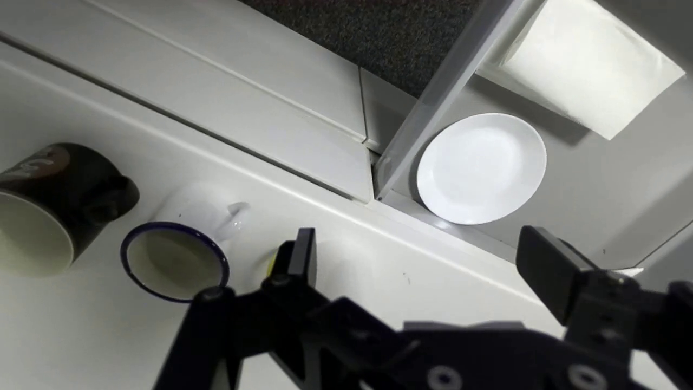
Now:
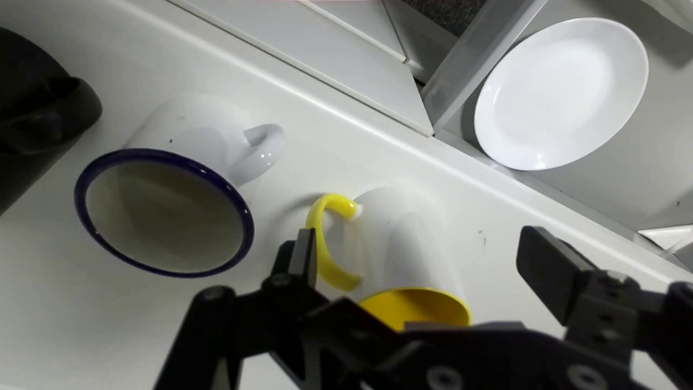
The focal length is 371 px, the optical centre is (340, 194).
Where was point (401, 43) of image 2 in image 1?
[366, 123]
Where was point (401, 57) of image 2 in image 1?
[362, 137]
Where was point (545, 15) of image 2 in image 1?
[461, 111]
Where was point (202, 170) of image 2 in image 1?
[197, 234]
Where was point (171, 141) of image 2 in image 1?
[180, 215]
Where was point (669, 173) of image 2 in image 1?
[589, 226]
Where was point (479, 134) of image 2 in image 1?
[422, 195]
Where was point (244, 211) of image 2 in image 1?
[223, 259]
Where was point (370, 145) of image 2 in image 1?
[315, 213]
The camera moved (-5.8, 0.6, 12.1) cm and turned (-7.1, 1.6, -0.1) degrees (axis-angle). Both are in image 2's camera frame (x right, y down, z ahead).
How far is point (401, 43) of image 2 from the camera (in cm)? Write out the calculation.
Match in image 1: (366, 123)
Lens distortion: small
Corrected for the turn = (366, 123) rotated by (7.1, -1.6, 0.1) degrees = (356, 74)
Shift in x = 356 - 401 = -45 px
Pixels from centre = 356 - 340 = 16 px
Depth = (focal length * move right - pixels from centre * move ahead) / shift = (371 * (-5.8) - 16 * 12.1) / (-45) = (-2151.8 - 193.6) / (-45) = -2345.4 / (-45) = 52.1 cm
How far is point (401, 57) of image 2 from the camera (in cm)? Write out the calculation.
Match in image 1: (362, 137)
Lens distortion: small
Corrected for the turn = (362, 137) rotated by (7.1, -1.6, 0.1) degrees = (352, 89)
Shift in x = 352 - 401 = -49 px
Pixels from centre = 352 - 340 = 12 px
Depth = (focal length * move right - pixels from centre * move ahead) / shift = (371 * (-5.8) - 12 * 12.1) / (-49) = (-2151.8 - 145.2) / (-49) = -2297 / (-49) = 46.9 cm
